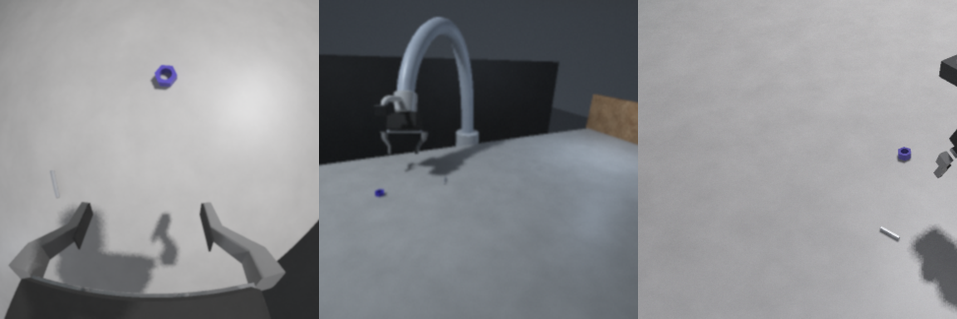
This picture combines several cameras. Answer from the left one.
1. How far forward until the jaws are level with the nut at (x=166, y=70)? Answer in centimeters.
10.1 cm.
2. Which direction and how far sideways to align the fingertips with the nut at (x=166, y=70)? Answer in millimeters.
17 mm to the right.
